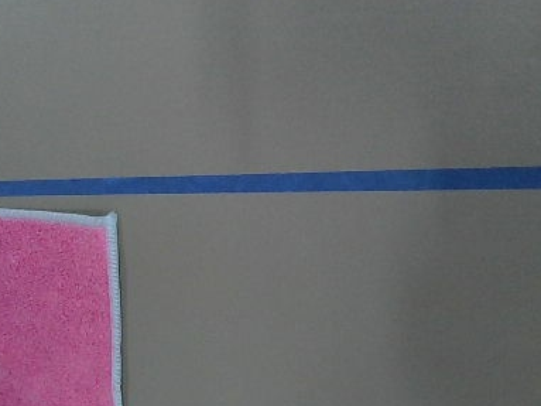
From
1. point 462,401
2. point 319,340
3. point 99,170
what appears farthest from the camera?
point 99,170

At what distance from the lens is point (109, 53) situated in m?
0.379

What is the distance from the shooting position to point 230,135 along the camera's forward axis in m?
0.352

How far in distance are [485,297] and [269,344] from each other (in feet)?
0.374

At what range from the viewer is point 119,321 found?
0.385 metres

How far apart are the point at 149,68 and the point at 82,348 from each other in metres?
0.173

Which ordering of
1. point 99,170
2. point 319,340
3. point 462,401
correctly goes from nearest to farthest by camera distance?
1. point 462,401
2. point 319,340
3. point 99,170

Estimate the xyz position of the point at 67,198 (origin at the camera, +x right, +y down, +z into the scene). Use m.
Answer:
(-0.125, -0.003, 0.398)

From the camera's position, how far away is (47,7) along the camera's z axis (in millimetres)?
396

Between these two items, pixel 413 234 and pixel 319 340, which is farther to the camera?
pixel 319 340

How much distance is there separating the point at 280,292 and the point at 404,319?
0.217 ft

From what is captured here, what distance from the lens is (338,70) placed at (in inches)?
12.90

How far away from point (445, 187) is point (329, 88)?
0.075 metres

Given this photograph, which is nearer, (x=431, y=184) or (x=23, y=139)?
(x=431, y=184)

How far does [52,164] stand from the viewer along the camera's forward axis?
0.400 meters

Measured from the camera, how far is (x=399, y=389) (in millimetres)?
323

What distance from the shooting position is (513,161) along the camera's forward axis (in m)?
0.298

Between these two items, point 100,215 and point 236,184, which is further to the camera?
point 100,215

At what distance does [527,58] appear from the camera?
0.294 m

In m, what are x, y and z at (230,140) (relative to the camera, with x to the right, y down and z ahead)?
(-0.021, -0.033, 0.352)

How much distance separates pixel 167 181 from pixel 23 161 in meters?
0.107

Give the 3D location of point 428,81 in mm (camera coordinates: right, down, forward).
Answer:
(74, -57, 311)

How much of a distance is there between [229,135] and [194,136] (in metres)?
0.022
